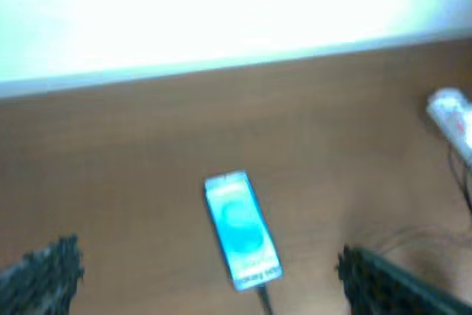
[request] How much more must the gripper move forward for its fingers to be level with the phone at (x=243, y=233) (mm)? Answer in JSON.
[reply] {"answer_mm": 272}
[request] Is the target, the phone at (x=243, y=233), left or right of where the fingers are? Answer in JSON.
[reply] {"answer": "right"}
